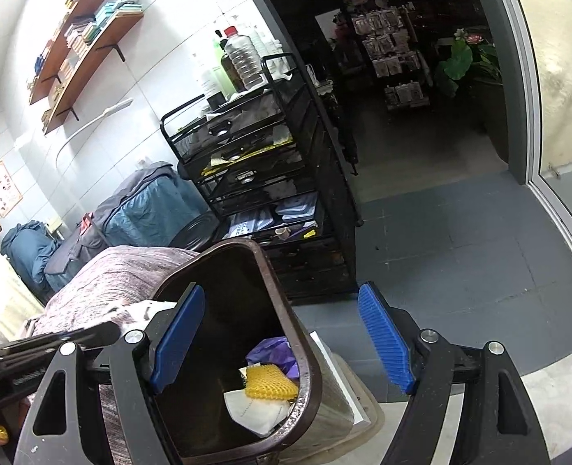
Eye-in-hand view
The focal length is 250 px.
Work out how far the white paper @ 255,410 is from the camera's viewpoint. -> about 34.4 centimetres
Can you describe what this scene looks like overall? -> This is an indoor space with a grey tiled floor, white tiled walls and an open doorway leading to a darker area. A black rack filled with bottles and other items stands near the middle, with wooden wall shelves and blue and grey fabric-covered items to the left. In front is an open dark bin with a few things inside, seen between two gripper fingers with blue pads.
What's the extra depth of the spot at pixel 418,62 beyond the spot at pixel 313,301? -> about 78.2 centimetres
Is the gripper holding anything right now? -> It doesn't appear to be gripping anything, as its fingers are apart with a gap between them.
Does the camera see the spot at pixel 180,203 from a shorter distance than the spot at pixel 292,78? Answer yes or no. -> no
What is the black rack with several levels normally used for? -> It is normally used for storing and organizing items on its different levels.
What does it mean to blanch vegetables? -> Boil them briefly, then cool them in ice water.
